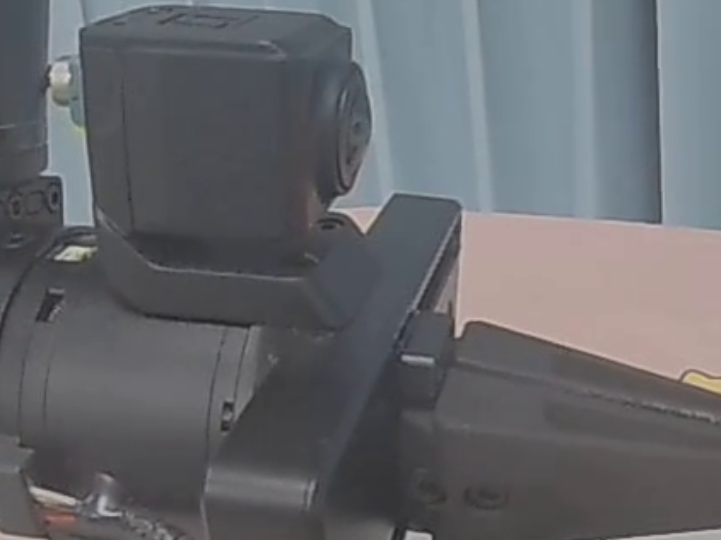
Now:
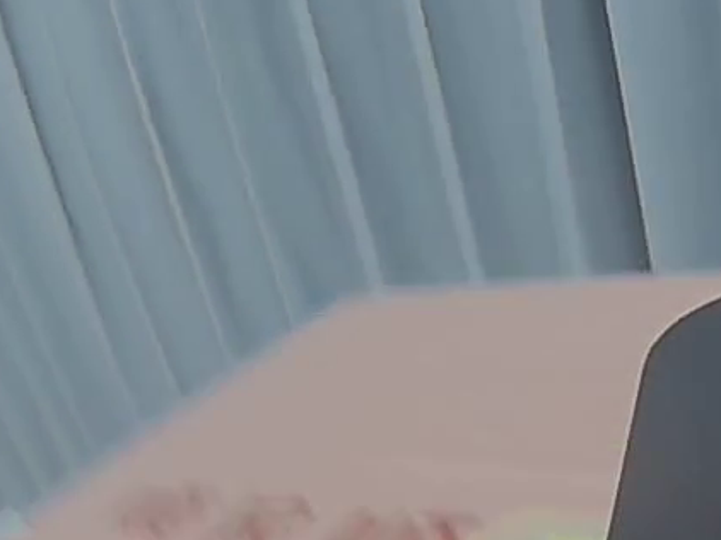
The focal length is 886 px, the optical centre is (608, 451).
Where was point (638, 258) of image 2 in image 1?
[648, 214]
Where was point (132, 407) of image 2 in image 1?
hidden
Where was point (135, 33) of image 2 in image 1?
out of view
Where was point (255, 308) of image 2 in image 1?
hidden
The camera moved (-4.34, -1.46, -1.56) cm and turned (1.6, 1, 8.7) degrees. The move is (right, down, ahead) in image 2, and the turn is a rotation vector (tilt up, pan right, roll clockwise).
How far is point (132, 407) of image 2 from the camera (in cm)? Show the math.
In image 1: hidden, so can't triangulate
Depth by eye ≈ 173.0 cm
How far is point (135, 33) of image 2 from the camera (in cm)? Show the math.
In image 1: out of view, so can't triangulate
Depth by eye ≈ 127.8 cm
